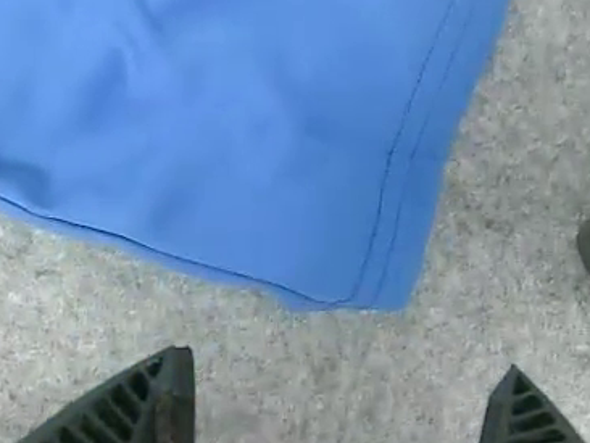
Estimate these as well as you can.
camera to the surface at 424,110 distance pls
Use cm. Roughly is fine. Its depth is about 25 centimetres.
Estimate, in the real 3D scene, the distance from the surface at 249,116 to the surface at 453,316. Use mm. 97 millimetres or so.
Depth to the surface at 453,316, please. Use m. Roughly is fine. Looks like 0.25 metres.
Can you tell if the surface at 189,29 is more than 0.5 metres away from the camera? No.
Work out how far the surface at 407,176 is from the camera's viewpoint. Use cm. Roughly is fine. I'd estimate 24 centimetres.
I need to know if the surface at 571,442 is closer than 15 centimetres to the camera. Yes.
